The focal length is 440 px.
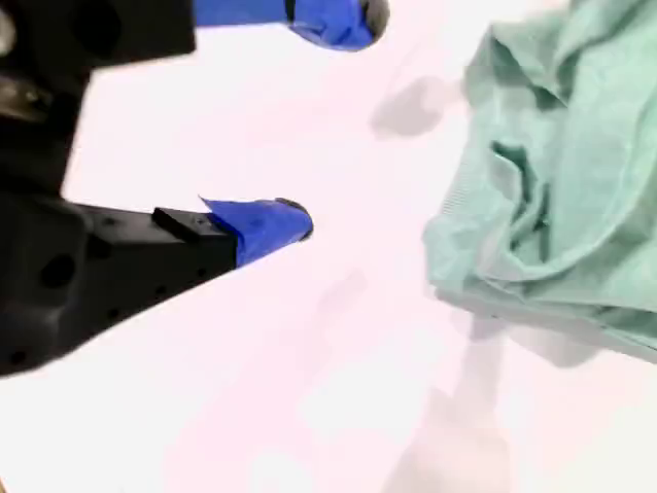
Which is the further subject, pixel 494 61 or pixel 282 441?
pixel 282 441

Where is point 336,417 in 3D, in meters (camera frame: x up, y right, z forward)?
(-0.088, 0.004, 0.212)

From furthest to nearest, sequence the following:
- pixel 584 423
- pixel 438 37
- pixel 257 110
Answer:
pixel 257 110
pixel 438 37
pixel 584 423

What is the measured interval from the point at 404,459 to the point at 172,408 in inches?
7.05

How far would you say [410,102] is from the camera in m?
0.206

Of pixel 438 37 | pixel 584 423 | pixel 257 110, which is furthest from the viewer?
pixel 257 110

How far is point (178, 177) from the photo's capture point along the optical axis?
34.4 cm

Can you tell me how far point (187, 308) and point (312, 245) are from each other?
12.1 centimetres

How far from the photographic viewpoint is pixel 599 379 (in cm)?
14.2

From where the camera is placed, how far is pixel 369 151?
0.219 metres

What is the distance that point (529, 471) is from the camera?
0.153 metres

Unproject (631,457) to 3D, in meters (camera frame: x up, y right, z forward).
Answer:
(-0.070, 0.092, 0.134)

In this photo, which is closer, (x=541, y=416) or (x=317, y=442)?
(x=541, y=416)

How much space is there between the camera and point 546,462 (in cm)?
15.0

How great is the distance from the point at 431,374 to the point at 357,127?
136 millimetres

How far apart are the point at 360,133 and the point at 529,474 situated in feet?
0.570

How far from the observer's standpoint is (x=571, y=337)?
0.484ft

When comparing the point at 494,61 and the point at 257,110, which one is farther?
the point at 257,110

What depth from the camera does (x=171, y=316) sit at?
0.322 meters

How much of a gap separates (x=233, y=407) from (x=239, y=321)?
5.3 cm

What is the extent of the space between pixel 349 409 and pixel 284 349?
5.3 centimetres

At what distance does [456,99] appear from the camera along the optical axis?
18.9cm

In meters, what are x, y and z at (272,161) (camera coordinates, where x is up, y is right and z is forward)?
(0.057, -0.034, 0.270)
